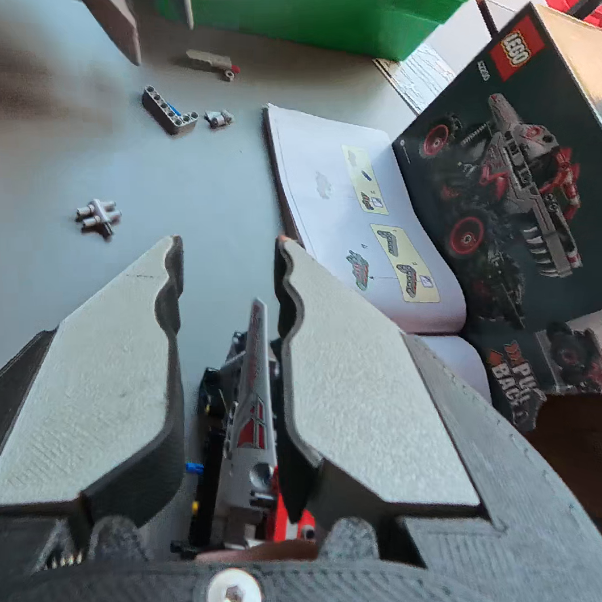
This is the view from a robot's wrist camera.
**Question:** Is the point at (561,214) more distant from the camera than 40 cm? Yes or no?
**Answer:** no

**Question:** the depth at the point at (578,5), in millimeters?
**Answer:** 2322 mm

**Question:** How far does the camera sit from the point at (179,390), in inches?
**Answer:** 3.1 in

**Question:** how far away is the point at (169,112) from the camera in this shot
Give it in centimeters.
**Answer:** 31.0 cm

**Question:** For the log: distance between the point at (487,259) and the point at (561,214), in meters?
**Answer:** 0.056 m

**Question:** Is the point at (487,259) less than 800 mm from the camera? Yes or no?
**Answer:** yes

